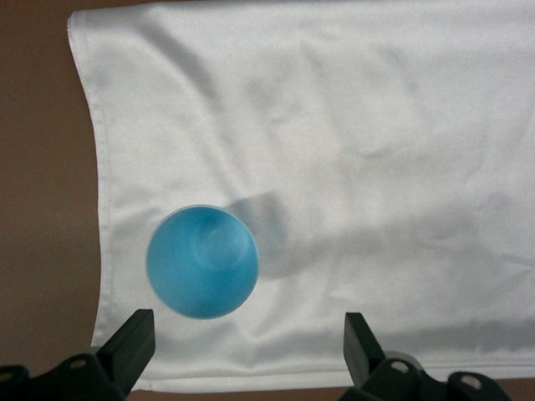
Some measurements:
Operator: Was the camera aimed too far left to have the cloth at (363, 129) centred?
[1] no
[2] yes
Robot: 2
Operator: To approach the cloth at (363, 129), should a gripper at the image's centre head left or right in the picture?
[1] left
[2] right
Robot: 2
